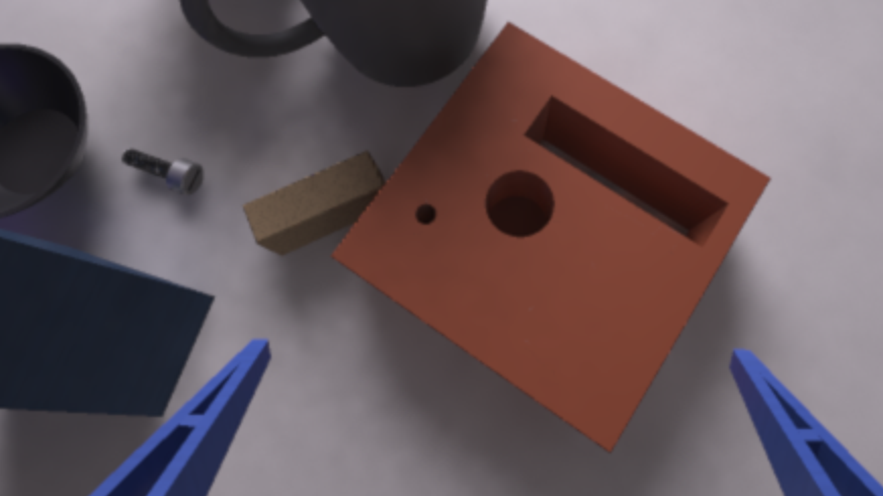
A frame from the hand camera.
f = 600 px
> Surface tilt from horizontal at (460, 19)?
86°.
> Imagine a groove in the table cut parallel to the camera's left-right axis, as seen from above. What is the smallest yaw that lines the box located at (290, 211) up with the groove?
24°.
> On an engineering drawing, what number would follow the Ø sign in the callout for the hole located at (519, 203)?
0.026 m.
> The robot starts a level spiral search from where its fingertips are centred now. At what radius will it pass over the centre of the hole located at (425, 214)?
0.057 m.
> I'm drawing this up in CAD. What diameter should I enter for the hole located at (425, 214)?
0.008 m.
